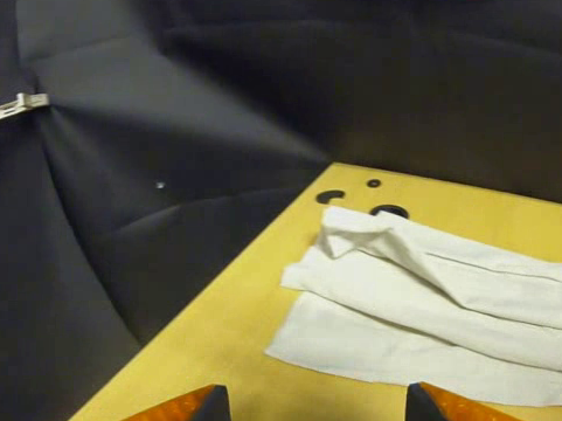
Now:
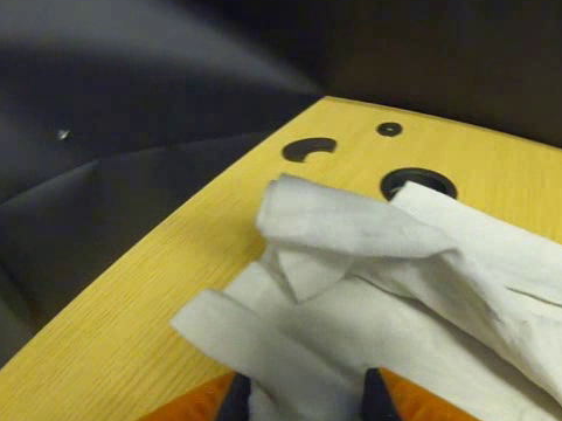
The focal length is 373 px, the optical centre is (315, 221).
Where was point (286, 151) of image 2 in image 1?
[317, 198]
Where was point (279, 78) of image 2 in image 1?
[304, 151]
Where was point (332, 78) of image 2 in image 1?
[337, 152]
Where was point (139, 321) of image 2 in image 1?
[263, 274]
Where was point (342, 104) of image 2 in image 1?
[345, 168]
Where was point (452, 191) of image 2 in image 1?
[406, 215]
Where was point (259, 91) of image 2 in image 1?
[291, 159]
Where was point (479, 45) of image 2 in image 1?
[417, 135]
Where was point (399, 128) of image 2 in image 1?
[379, 182]
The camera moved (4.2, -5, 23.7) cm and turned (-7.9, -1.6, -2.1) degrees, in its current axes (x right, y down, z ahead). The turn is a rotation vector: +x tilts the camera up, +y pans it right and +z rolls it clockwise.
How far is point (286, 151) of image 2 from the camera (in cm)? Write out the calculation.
Same point in image 1: (317, 198)
Lens distortion: too large to triangulate
Estimated depth ~ 27.4 cm
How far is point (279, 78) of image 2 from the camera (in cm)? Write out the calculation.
Same point in image 1: (304, 151)
Lens distortion: too large to triangulate
Estimated depth ~ 32.4 cm
